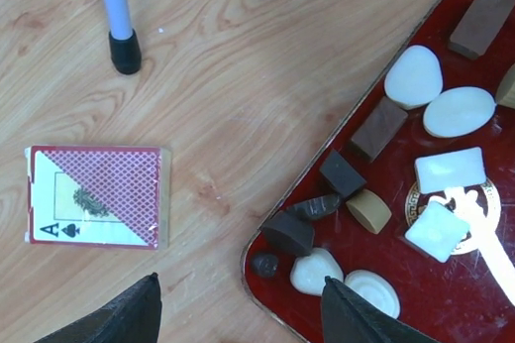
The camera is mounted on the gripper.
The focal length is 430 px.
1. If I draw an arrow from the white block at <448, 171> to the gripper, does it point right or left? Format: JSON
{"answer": "left"}
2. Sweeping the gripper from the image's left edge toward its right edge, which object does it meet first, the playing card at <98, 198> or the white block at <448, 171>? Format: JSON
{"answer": "the playing card"}
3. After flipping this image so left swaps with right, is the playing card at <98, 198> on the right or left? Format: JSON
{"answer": "right"}
